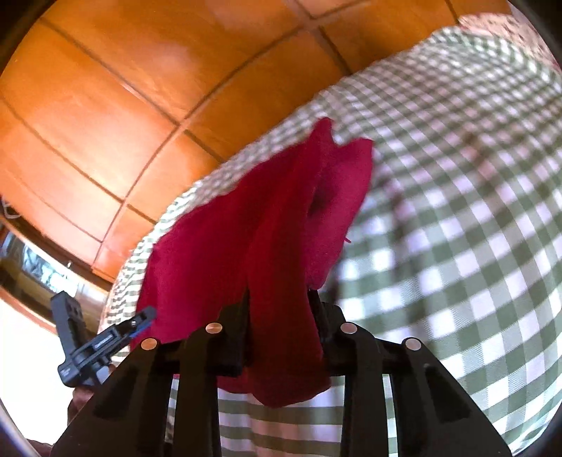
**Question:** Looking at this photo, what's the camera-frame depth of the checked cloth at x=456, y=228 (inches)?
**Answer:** 4.2 in.

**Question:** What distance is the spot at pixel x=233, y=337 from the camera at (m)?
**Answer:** 0.077 m.

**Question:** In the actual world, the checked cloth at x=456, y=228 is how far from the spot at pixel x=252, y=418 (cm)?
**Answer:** 20.8 cm.

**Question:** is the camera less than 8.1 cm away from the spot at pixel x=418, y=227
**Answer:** No.

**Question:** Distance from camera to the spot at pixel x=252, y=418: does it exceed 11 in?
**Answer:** No.

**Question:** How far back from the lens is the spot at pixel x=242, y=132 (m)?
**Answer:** 0.477 m.

